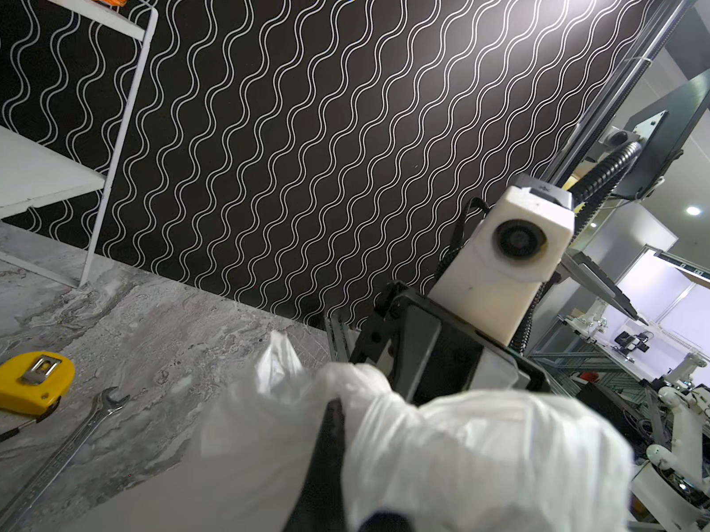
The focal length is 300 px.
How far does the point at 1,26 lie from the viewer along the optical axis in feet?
1.260

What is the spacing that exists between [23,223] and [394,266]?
683mm

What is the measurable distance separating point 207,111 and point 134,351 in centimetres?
35.3

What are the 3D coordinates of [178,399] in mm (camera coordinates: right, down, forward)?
(-219, 153, 373)

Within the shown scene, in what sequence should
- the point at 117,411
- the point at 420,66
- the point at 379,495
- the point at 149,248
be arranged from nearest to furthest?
the point at 379,495 → the point at 117,411 → the point at 420,66 → the point at 149,248

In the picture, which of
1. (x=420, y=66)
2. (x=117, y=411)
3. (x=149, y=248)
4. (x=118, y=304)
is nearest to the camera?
(x=117, y=411)

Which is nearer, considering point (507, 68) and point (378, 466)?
point (378, 466)

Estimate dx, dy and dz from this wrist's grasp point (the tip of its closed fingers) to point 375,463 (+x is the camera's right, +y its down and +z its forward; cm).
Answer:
(0.7, -0.2, -2.5)

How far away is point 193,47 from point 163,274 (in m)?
0.385

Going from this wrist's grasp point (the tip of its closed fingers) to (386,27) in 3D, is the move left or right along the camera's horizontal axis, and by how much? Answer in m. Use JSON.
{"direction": "right", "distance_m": 0.053}

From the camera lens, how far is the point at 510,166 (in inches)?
24.37

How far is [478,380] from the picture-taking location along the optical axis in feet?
0.459

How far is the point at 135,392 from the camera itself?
354 mm

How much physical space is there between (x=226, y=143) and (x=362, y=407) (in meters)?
0.524

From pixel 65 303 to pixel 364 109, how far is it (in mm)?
516

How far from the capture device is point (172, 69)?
43.8 centimetres

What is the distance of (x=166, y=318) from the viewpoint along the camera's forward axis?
461mm

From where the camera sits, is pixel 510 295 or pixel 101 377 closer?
pixel 510 295

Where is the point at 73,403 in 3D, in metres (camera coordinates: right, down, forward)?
(-0.291, 0.133, 0.312)

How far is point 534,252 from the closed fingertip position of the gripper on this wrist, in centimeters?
10.7

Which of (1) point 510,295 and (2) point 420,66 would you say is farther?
(2) point 420,66

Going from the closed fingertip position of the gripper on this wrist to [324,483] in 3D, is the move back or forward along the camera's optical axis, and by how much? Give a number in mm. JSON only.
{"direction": "back", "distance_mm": 31}

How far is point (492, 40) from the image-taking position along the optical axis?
49.9 centimetres

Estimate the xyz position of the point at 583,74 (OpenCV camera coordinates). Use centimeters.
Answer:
(44.3, -34.7, 56.3)

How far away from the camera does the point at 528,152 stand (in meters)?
0.613

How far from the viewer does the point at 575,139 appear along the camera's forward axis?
614 millimetres

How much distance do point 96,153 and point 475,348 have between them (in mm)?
615
